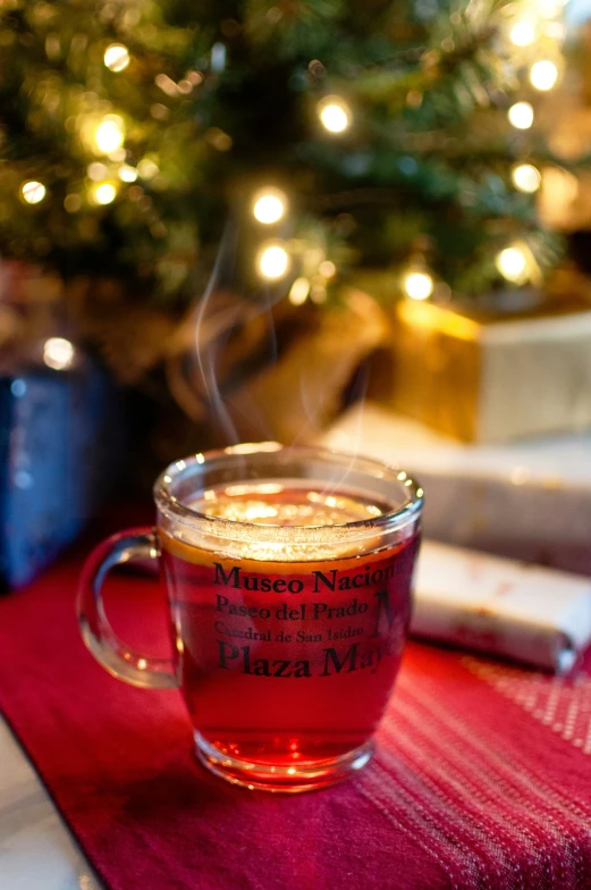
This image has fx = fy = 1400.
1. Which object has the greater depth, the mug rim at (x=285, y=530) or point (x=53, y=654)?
point (x=53, y=654)
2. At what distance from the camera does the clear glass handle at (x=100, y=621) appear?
around 46.5 centimeters
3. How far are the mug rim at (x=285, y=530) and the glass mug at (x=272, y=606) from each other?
around 2.4 centimeters
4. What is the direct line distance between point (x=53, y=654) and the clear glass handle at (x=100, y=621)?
around 5.8 centimeters
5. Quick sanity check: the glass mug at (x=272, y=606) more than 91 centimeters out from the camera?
nope
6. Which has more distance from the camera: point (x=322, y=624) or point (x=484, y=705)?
point (x=484, y=705)
